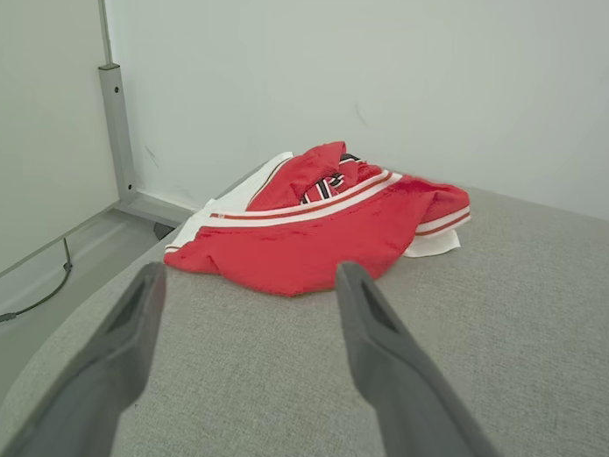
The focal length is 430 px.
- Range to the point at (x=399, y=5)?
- 619 millimeters.
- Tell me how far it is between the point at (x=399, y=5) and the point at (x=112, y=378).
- 665 millimeters.
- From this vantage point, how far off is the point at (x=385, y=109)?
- 690 millimeters.
